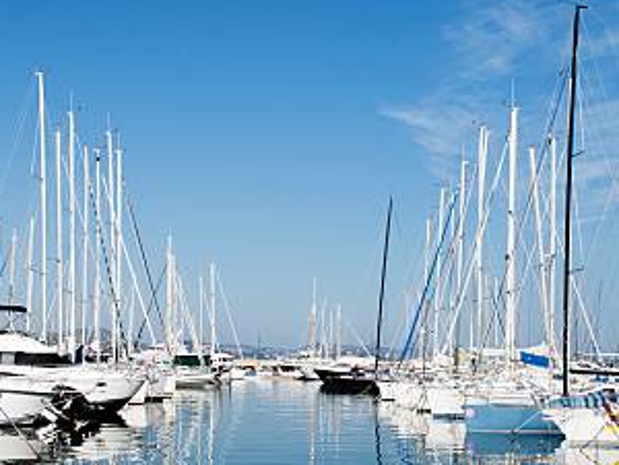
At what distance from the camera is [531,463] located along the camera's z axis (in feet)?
87.2

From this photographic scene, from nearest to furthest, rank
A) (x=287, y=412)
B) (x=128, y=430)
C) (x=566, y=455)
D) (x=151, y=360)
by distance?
(x=566, y=455) < (x=128, y=430) < (x=287, y=412) < (x=151, y=360)

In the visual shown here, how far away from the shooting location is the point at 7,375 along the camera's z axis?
36.9 m

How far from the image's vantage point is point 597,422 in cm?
3267

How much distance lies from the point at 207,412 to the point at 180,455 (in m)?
21.1

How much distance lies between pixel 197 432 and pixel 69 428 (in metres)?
4.23

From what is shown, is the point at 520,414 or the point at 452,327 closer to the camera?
the point at 520,414

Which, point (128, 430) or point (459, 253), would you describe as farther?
point (459, 253)

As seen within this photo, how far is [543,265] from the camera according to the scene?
45.4m

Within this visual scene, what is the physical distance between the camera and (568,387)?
39891mm

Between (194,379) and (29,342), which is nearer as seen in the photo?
(29,342)

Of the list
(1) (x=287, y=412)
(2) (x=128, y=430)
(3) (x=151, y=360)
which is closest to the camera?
(2) (x=128, y=430)

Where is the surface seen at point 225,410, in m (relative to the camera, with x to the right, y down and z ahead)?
(-4.02, 8.53, 50.61)

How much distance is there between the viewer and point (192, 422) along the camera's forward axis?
40.1 meters

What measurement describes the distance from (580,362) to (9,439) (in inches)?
1547

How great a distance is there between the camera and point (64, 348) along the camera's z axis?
4751 cm

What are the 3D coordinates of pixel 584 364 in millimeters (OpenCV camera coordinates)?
(15254, 7334, 58753)

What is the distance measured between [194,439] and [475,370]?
63.1 feet

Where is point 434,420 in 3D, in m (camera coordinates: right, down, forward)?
(5.19, 7.82, 43.89)

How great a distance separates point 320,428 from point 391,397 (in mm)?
22422

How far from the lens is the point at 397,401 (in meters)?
55.3

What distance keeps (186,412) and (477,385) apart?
1354cm

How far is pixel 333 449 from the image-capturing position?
30.4 m
